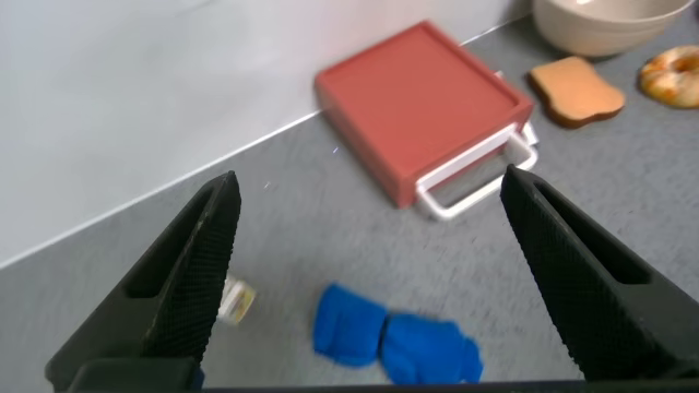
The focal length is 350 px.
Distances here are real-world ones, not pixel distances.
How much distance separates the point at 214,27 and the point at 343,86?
176mm

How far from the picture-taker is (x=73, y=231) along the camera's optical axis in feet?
1.697

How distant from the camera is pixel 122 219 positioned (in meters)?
0.517

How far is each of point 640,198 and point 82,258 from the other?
0.740 m

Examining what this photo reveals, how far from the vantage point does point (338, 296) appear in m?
0.376

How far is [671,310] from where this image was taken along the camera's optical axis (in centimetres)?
6.7

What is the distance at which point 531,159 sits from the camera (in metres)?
0.425

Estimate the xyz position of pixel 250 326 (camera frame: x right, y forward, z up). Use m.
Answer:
(-0.108, 0.412, -0.155)

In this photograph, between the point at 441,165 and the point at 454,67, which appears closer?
the point at 441,165

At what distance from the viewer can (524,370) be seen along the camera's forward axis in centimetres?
35.5

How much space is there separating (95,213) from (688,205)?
77.9cm

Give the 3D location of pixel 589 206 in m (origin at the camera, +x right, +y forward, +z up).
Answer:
(0.303, 0.431, -0.014)

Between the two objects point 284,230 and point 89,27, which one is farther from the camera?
point 284,230

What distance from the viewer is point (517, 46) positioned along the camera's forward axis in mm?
584

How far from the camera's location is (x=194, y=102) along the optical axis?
0.456 metres

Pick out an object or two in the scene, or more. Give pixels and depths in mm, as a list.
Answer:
- drawer (421, 93): 463 mm

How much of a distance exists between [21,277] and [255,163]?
36.1cm

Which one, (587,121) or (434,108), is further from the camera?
(587,121)
